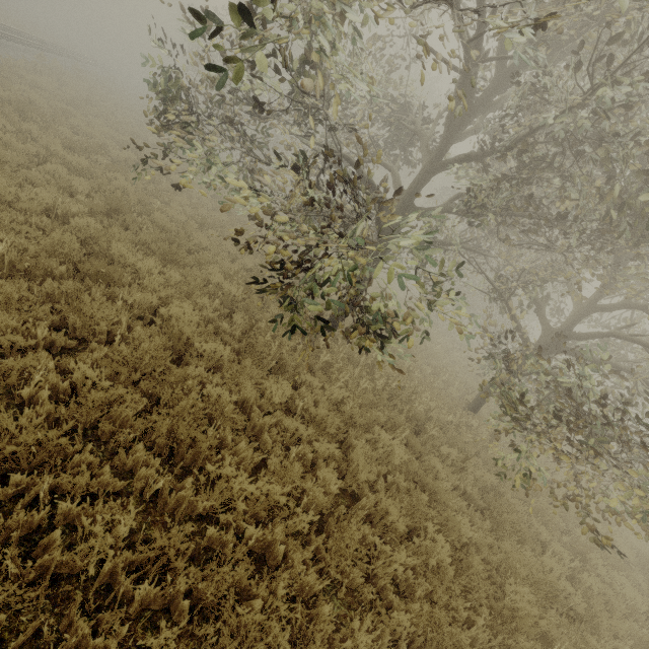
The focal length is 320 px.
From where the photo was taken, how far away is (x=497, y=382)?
6949 mm

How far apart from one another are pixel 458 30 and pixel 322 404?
18.4 feet

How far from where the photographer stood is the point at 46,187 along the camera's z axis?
7.55m

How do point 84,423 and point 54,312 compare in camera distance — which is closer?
point 84,423

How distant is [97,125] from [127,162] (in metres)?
3.63

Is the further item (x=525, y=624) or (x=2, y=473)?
(x=525, y=624)

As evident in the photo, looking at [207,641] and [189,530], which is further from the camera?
[189,530]

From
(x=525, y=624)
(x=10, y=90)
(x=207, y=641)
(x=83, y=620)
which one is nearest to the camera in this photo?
(x=83, y=620)

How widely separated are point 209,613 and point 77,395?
2.93 m

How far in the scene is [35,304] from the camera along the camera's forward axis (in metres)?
4.91

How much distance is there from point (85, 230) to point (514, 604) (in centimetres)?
1001

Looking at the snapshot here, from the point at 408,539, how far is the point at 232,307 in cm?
607

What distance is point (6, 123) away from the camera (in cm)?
916

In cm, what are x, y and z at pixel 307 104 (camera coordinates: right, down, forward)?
(-29, -376, 555)

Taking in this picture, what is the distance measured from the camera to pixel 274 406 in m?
5.88

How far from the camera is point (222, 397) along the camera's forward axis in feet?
16.2

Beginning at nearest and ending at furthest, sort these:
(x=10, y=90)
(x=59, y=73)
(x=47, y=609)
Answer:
(x=47, y=609) → (x=10, y=90) → (x=59, y=73)

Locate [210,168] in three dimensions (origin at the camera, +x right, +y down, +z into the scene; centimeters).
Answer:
(-234, -320, 666)

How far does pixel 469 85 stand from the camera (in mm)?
7109

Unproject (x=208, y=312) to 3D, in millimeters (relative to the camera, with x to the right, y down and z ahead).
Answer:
(-2478, -249, 6926)

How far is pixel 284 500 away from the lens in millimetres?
3805

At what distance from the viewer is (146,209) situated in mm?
9938
